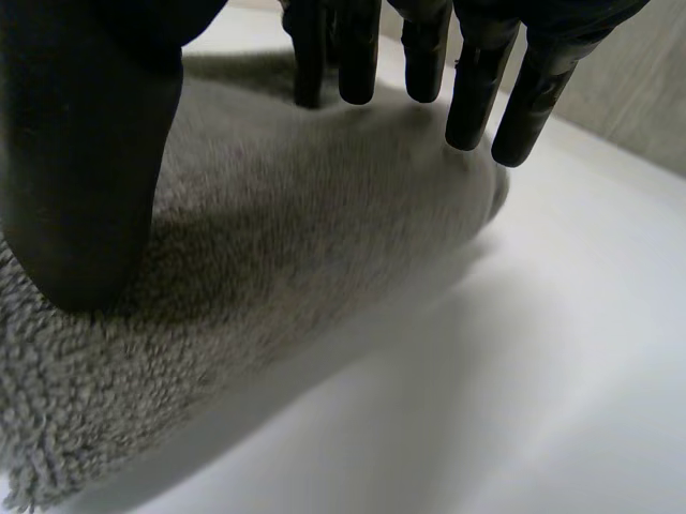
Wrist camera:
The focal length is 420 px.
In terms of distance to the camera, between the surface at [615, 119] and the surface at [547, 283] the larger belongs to the surface at [615, 119].
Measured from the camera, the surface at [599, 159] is 50 centimeters away.
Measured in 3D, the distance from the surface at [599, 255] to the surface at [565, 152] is 24 centimeters.
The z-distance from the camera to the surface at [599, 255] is 29 centimeters.
